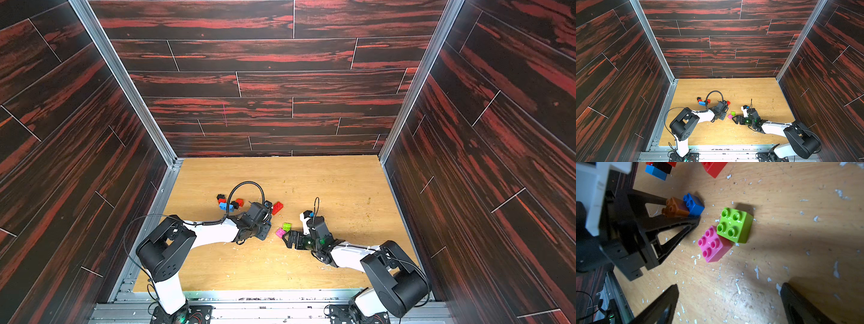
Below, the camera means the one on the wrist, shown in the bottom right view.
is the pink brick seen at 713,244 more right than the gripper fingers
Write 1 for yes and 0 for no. 0
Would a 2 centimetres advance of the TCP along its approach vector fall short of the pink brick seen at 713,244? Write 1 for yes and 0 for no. 1
